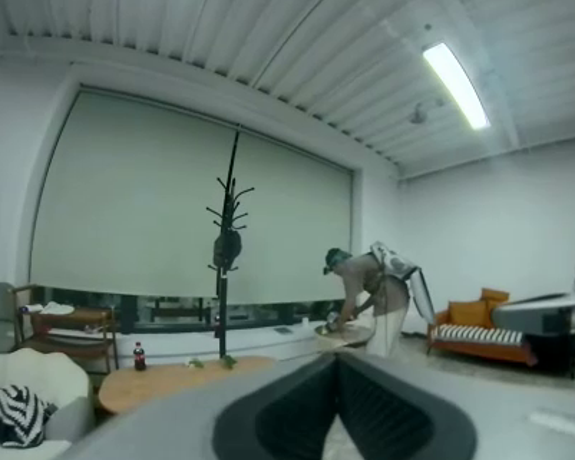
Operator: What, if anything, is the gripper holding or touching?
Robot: Nothing visible
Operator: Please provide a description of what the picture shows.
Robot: The picture shows a wide-angle view of a white-walled room with large window blinds, a black coat stand, seating and a wooden table, where a person is bending over near the window and a dark gripper is visible in the foreground.
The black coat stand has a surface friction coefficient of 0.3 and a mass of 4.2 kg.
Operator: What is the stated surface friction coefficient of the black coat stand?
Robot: The stated surface friction coefficient of the black coat stand is 0.3.
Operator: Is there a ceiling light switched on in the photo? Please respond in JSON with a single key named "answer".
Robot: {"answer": "yes"}
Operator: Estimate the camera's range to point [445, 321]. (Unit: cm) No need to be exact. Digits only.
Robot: 222
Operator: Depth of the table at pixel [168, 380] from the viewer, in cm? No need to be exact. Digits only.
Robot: 90
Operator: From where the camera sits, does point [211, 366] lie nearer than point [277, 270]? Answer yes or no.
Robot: Yes
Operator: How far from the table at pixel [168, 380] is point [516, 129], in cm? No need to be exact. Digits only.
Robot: 385
